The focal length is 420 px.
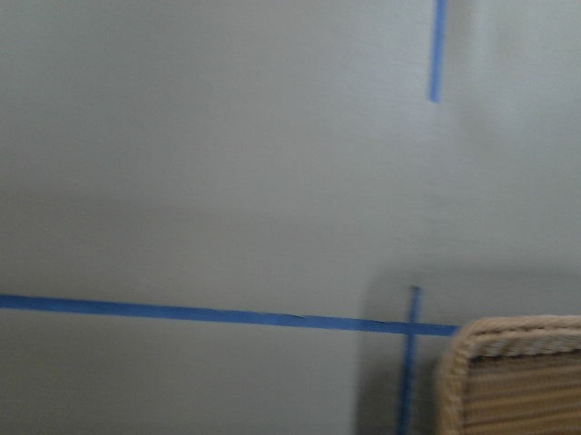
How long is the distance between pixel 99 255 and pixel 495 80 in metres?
0.383

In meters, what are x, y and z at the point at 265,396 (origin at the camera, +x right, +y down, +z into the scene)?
(-0.020, 0.138, 0.330)

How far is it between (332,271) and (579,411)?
270mm

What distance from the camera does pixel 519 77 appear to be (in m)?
0.409

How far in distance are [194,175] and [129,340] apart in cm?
13.4

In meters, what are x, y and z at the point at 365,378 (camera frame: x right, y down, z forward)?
(0.061, 0.129, 0.344)

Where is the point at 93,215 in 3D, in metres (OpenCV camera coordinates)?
(-0.146, -0.004, 0.314)

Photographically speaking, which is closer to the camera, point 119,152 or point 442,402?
point 442,402

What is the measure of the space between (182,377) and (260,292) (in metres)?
0.086

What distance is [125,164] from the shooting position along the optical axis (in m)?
0.322

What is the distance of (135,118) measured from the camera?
326 mm

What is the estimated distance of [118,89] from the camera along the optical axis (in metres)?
0.324

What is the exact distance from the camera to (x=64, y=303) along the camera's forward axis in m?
0.305

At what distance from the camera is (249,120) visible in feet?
1.134

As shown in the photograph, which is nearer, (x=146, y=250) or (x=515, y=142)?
(x=146, y=250)

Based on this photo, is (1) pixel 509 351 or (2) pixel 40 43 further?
(1) pixel 509 351

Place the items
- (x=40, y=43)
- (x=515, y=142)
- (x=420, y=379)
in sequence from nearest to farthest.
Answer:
(x=40, y=43), (x=420, y=379), (x=515, y=142)

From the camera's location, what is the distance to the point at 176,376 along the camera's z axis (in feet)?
1.046

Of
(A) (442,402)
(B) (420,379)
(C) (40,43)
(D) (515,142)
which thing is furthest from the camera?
(D) (515,142)

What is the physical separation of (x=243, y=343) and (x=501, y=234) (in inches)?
9.97

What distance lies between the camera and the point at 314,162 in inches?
14.00

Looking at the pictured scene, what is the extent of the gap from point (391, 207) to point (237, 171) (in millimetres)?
136

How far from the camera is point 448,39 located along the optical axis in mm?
393
